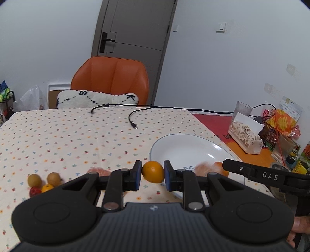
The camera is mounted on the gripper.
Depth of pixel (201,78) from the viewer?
1151 mm.
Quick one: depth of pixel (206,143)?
344 mm.
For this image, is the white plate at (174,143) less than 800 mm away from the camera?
Yep.
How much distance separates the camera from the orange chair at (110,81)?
821 mm.
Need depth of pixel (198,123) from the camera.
530 mm.
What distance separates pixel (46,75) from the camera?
1188 mm.
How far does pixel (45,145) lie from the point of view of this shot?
258 mm.
